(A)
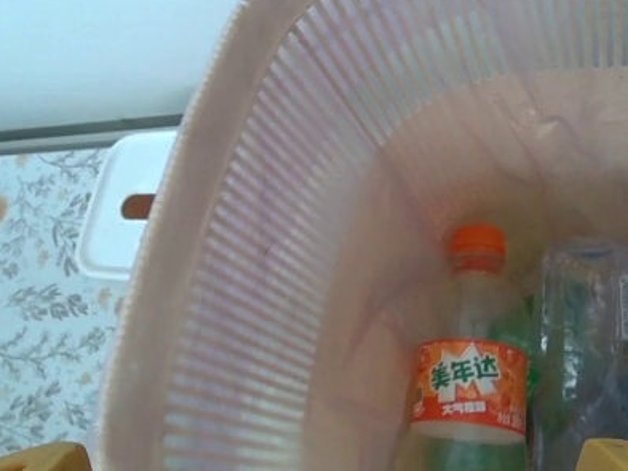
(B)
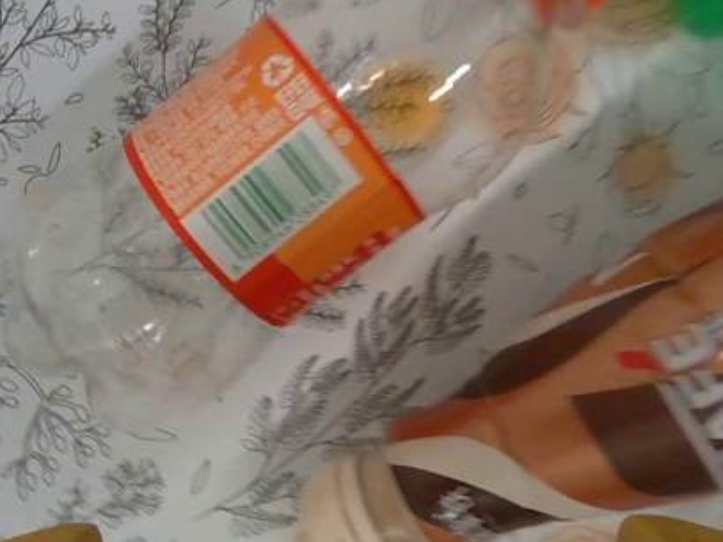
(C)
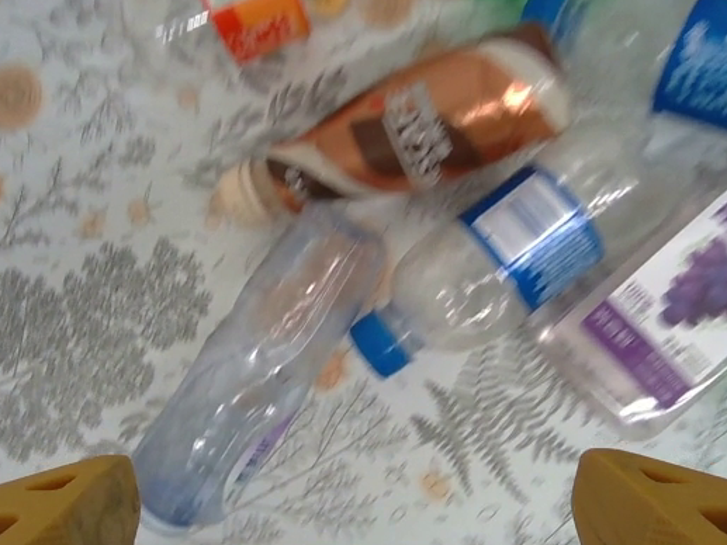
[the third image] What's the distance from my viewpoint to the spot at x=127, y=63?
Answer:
It's about 308 millimetres away.
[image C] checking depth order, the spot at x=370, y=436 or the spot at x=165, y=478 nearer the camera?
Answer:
It's the spot at x=165, y=478.
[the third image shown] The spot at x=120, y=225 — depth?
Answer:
I'd say 304 millimetres.
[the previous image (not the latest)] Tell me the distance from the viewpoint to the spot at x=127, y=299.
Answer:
That's 200 millimetres.
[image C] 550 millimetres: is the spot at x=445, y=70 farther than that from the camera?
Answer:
no
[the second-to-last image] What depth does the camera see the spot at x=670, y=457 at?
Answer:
Close to 138 millimetres.
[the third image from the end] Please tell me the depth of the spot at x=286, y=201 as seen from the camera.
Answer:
I'd say 231 millimetres.
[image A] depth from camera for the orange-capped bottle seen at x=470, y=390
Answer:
Roughly 301 millimetres from the viewpoint.
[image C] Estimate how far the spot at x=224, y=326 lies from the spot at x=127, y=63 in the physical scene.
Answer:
I get 169 millimetres.
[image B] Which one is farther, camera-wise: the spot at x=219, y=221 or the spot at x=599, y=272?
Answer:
That's the spot at x=599, y=272.
